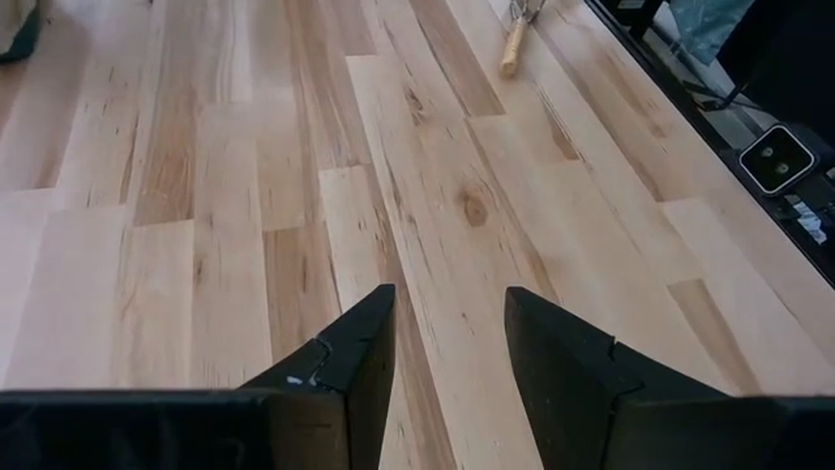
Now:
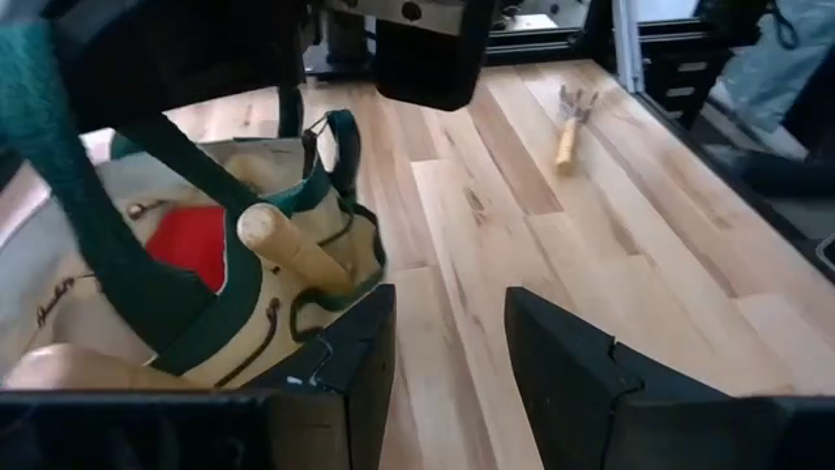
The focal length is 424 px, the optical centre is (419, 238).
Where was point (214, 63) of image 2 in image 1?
moved
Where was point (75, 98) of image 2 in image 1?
moved
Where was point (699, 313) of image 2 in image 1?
[629, 217]
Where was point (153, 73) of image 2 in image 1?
moved
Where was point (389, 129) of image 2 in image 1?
[322, 19]
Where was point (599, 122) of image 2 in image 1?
[548, 25]
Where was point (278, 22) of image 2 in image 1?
moved
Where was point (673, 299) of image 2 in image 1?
[606, 203]
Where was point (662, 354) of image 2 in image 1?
[591, 254]
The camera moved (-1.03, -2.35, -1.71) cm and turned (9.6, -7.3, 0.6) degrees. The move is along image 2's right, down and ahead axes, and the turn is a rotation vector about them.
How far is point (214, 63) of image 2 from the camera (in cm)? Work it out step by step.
Match in image 1: it moved, so can't triangulate
Depth by eye ~ 12.4 cm
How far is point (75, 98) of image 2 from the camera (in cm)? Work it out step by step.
Match in image 1: it moved, so can't triangulate
Depth by eye ~ 9.7 cm
